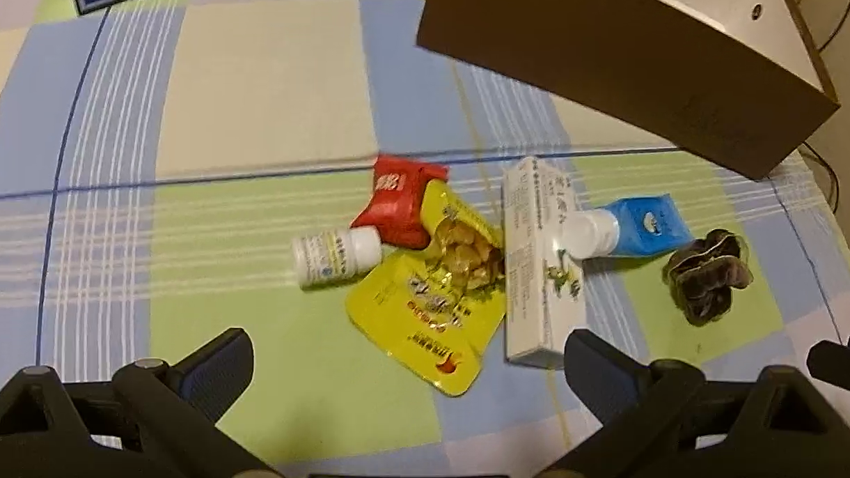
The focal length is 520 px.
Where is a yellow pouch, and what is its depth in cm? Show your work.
Pixel: (431, 306)
Edge pixels: (394, 253), (497, 326)
Apparent size = √((497 - 394)² + (326 - 253)²) = 126 px
Physical size ≈ 7.3 cm
Distance = focal length × physical size / apparent size = 520 × 7.3 / 126 = 30.1 cm
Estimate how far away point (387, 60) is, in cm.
38.7
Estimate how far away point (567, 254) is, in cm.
29.7
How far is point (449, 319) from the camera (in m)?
0.287
